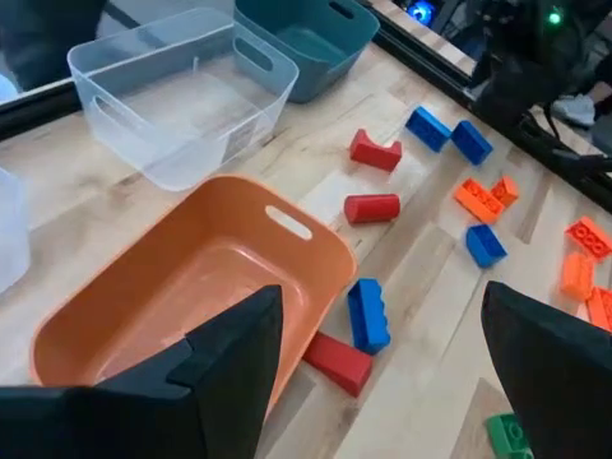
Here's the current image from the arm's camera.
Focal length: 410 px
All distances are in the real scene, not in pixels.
distance from the spot at pixel (109, 68) to the spot at pixel (126, 324) is roughly 11 inches
Looking at the spot at pixel (109, 68) and the spot at pixel (404, 135), the camera sits closer to the spot at pixel (109, 68).
Ranking the spot at pixel (288, 123) and the spot at pixel (29, 198) by depth, the farther comes out as the spot at pixel (288, 123).
Looking through the camera, the spot at pixel (126, 324) is about 13 inches away.
